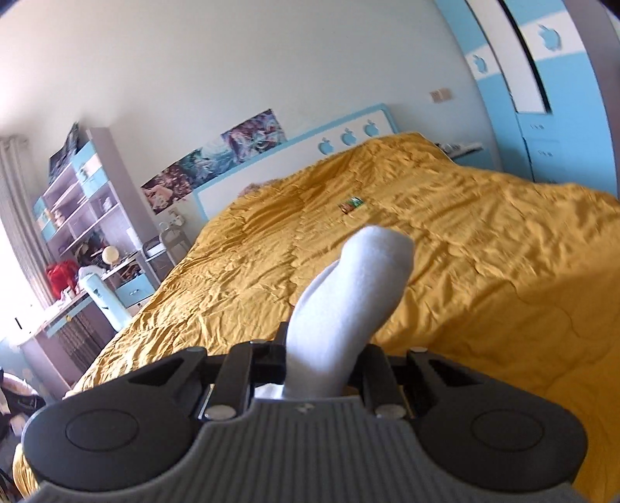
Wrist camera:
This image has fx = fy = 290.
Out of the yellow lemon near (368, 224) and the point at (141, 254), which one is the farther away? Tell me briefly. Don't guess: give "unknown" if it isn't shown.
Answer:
unknown
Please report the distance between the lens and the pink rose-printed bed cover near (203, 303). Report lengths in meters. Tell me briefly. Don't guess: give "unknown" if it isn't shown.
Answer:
unknown
Locate a quilt with one point. Don't guess: give "unknown" if it isn't shown.
Answer:
(465, 252)
